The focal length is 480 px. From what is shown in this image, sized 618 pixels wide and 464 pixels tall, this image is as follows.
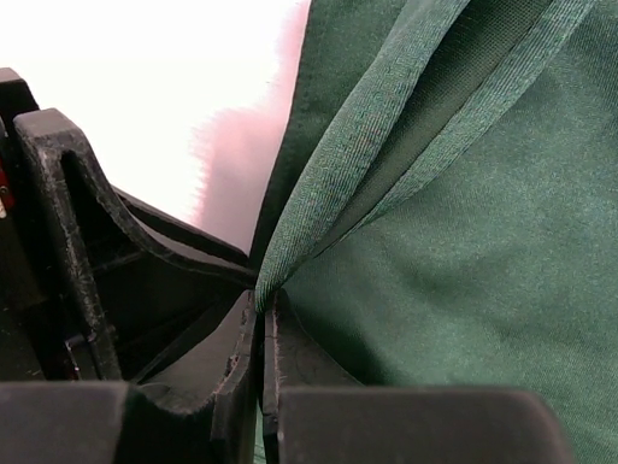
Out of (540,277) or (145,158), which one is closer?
(540,277)

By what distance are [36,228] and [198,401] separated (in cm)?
7.6

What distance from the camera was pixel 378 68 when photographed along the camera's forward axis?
125 mm

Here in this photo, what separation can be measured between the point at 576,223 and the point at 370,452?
0.514 feet

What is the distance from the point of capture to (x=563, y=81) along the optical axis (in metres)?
0.153

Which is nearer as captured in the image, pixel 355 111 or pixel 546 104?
pixel 355 111

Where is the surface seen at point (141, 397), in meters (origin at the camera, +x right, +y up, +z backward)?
(-0.014, -0.014, -0.040)

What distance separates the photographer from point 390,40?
13.1cm

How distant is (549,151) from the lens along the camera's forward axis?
160 millimetres

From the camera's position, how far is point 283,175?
0.635ft

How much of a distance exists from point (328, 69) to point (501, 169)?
0.231 ft

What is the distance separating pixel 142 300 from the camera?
0.138 metres

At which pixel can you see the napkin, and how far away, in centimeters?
[496,248], 16.9 centimeters

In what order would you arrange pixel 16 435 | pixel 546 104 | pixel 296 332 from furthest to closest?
pixel 546 104, pixel 296 332, pixel 16 435

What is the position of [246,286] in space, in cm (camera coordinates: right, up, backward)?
(-2.3, -2.0, -17.2)

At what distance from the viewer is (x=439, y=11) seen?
0.119 metres

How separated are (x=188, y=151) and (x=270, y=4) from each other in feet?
0.231

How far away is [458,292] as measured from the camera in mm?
176
